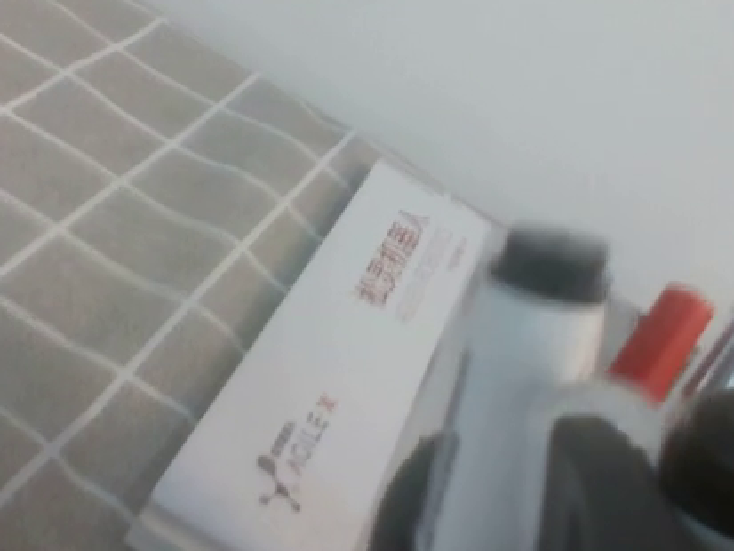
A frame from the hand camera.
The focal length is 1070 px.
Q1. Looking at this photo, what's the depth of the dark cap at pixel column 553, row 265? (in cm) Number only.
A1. 13.7

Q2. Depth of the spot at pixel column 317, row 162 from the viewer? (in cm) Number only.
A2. 43.6

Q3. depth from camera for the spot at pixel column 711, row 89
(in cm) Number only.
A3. 43.0

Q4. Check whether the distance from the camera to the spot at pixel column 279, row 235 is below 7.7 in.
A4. No.

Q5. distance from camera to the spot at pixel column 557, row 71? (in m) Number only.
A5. 0.446

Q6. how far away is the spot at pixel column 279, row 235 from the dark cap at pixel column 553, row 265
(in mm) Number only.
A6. 255

